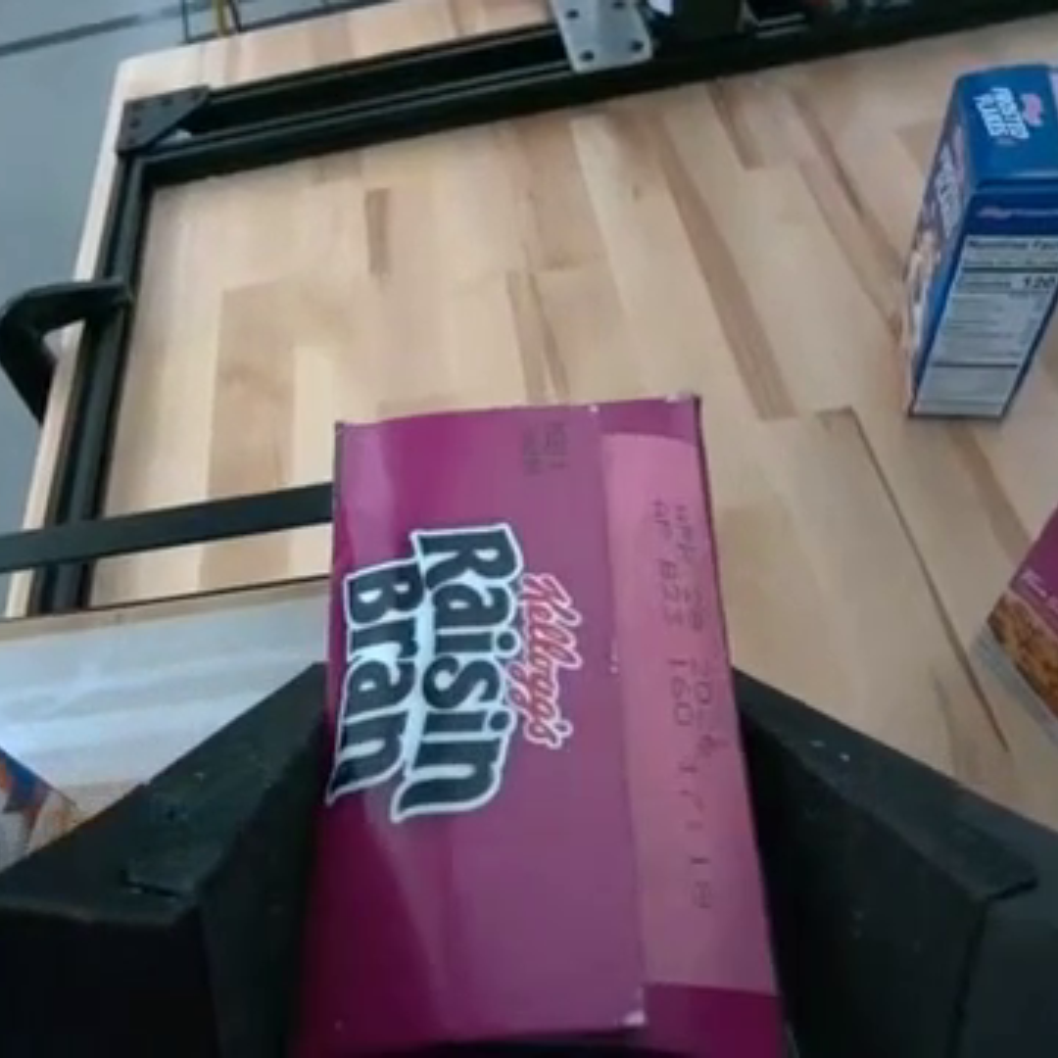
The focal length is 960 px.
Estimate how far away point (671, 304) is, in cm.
49.1
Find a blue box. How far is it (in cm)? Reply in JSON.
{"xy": [1021, 177], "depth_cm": 32.7}
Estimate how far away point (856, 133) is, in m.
0.55
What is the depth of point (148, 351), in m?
0.53
